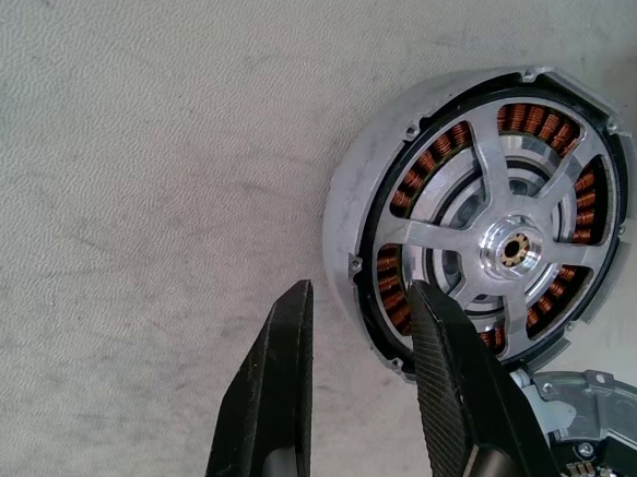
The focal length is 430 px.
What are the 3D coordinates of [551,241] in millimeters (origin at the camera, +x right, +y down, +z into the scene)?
(71, 1, 132)

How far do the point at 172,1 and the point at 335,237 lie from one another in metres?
0.07

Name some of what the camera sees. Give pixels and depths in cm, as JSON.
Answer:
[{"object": "motor housing", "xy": [482, 245], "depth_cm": 13.0}, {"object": "spoked rotor", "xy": [509, 249], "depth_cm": 13.4}]

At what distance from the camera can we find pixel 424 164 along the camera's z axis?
12.0 centimetres

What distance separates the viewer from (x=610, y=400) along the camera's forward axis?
0.13 m

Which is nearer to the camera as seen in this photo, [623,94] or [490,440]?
[490,440]

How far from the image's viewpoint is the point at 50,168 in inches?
4.17

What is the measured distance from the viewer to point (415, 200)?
12.2cm

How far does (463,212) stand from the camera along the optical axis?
0.13 meters

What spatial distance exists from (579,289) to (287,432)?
0.12 meters

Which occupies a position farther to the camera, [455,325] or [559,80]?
[559,80]

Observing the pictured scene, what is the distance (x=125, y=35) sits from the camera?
10.4 centimetres

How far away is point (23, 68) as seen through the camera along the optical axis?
98 millimetres

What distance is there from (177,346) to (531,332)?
0.11 meters

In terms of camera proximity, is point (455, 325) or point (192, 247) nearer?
point (455, 325)

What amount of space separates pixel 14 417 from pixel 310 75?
13.0 cm

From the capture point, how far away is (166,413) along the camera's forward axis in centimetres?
14.0

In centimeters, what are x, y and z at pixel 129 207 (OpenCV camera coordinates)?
(-5.2, -0.8, 11.7)
